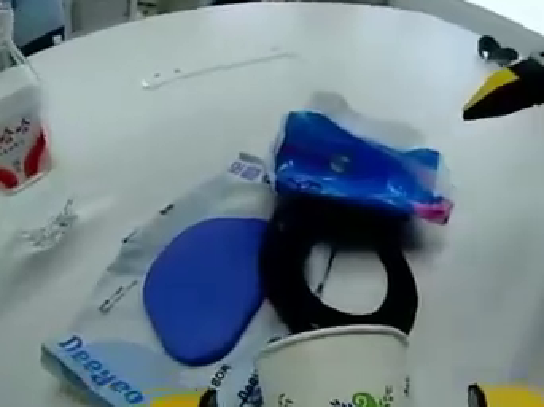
| distance pixel (x=221, y=2) to pixel (x=466, y=341) (millimetres) | 2955 |
| greater camera distance (pixel (x=466, y=341), pixel (x=392, y=380)) | pixel (x=466, y=341) |
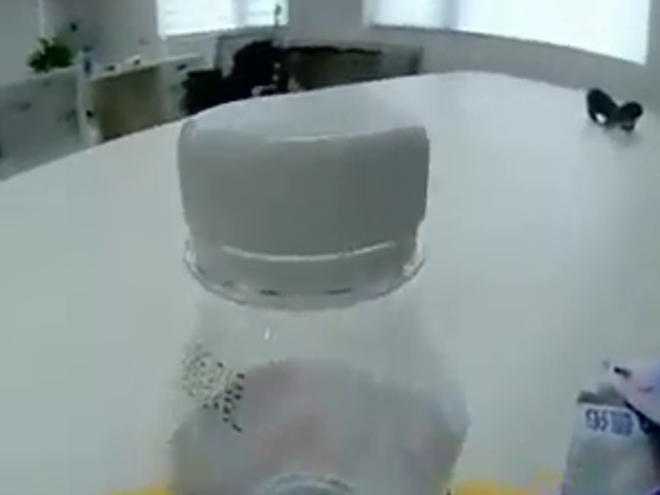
| distance pixel (x=551, y=267) to pixel (x=502, y=388) (millimetres) | 172 |
| greater camera distance (pixel (x=196, y=427), pixel (x=559, y=27)) | pixel (x=559, y=27) |
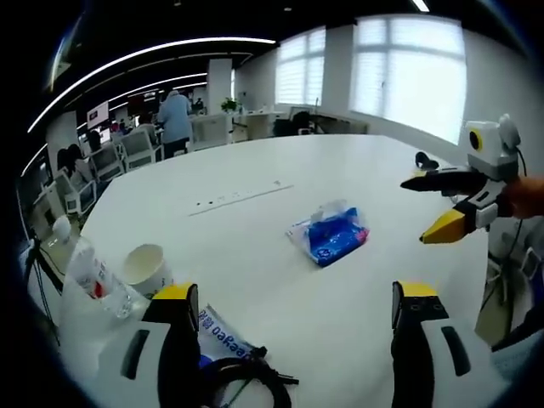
| distance pixel (x=356, y=223) to pixel (x=358, y=62) (millimetres) | 2874 |
| greater camera distance (pixel (x=289, y=359), pixel (x=358, y=62)) | pixel (x=358, y=62) |
